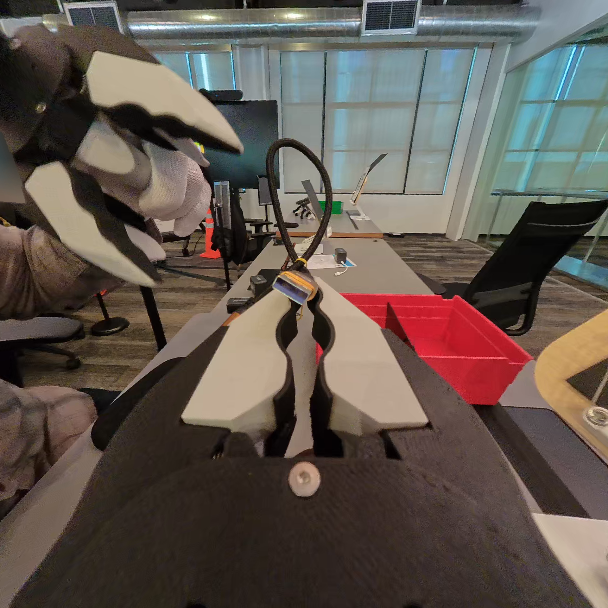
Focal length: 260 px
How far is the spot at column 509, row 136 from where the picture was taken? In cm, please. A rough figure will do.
408cm
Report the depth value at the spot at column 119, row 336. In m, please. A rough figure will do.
1.88m
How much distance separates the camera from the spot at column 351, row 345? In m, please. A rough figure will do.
0.09m
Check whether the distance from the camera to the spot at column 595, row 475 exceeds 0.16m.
yes
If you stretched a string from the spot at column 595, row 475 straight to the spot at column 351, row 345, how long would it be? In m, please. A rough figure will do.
0.45m
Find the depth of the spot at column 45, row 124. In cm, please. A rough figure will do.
14cm
